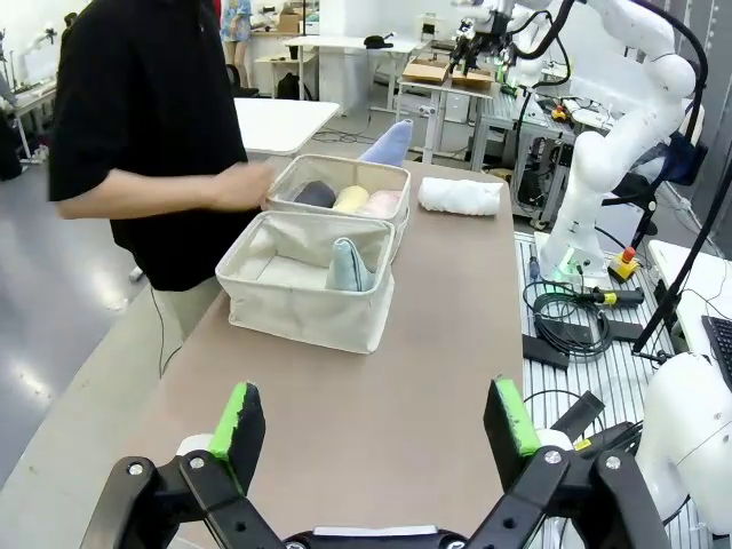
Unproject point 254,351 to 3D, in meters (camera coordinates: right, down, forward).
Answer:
(-0.190, 0.124, 0.688)

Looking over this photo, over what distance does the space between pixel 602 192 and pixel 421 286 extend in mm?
559

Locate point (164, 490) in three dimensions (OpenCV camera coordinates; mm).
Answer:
(-53, 55, 90)

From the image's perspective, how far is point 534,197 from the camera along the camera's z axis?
2696mm

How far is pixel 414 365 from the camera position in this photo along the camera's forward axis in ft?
2.255

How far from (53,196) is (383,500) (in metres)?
0.687

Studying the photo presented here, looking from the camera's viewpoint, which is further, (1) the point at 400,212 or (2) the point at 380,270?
(1) the point at 400,212

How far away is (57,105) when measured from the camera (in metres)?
0.502

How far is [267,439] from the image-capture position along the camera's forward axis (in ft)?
1.860

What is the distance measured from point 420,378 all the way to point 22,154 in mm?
5015

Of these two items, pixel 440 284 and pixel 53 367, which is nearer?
pixel 440 284

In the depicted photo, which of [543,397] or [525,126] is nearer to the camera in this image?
[543,397]

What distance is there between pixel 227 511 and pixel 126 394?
1816 millimetres

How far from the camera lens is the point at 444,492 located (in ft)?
1.700

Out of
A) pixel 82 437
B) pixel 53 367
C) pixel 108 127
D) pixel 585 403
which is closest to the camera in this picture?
pixel 108 127

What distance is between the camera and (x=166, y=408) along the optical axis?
23.12 inches

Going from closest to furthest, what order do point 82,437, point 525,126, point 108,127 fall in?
point 108,127
point 82,437
point 525,126

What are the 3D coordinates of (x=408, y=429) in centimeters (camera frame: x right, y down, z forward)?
(6.6, 22.5, 59.4)

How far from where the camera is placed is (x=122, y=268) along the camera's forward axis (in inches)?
85.39

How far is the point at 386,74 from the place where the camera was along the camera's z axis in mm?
4597

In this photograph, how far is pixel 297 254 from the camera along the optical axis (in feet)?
2.784

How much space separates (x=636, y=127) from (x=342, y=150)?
10.281 ft

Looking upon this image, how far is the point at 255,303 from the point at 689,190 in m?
4.494
